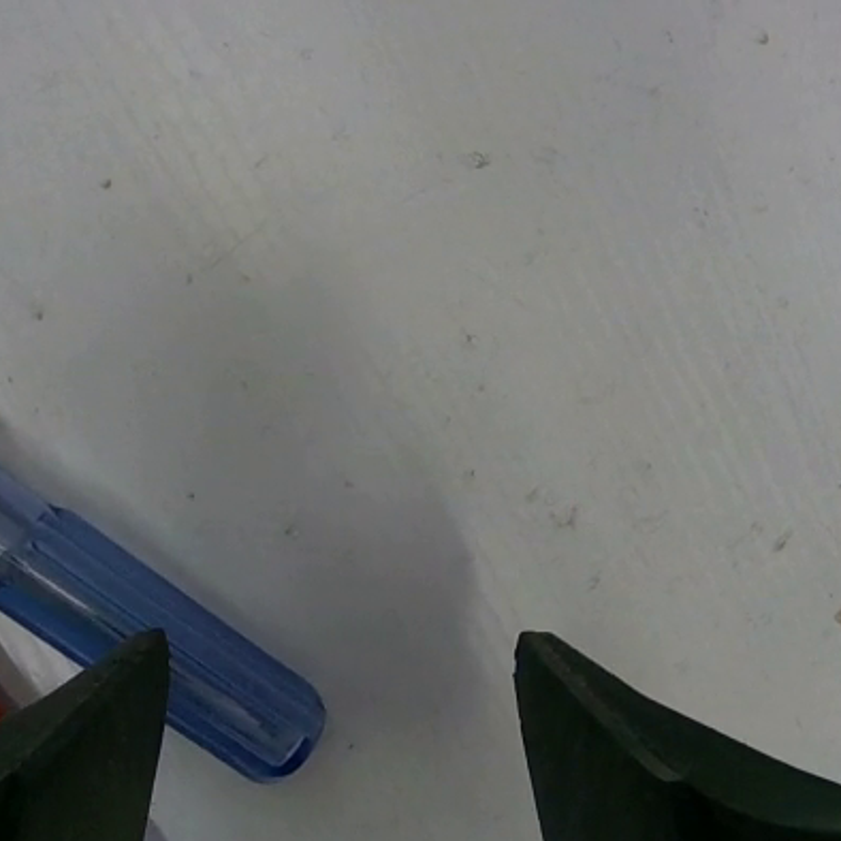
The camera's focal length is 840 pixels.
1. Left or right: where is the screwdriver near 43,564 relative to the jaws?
left
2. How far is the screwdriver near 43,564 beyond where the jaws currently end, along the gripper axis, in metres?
0.011 m
